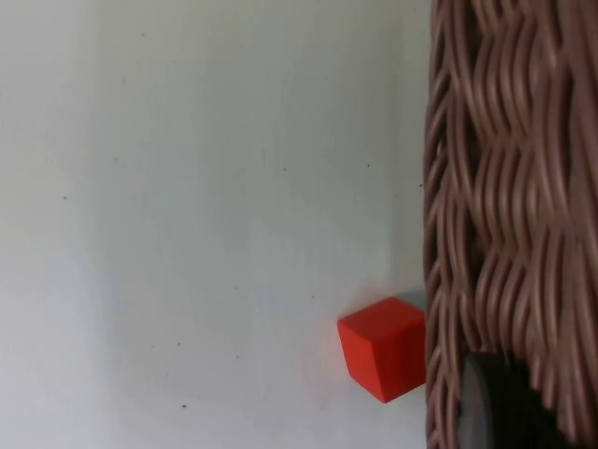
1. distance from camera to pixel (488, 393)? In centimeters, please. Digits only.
12.0
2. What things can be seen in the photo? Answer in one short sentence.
A red block and a brown woven basket on a white speckled surface, with something dark at the bottom edge.
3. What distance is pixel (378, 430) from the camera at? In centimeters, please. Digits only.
26.9
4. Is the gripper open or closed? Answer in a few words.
Can't tell from this view.
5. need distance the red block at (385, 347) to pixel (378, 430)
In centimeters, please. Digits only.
6.1
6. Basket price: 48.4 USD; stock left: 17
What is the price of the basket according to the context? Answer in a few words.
48.4 USD
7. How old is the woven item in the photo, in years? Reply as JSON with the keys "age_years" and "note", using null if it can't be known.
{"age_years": null, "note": "The photo can't show how old it is."}
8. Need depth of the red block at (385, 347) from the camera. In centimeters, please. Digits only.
22.9
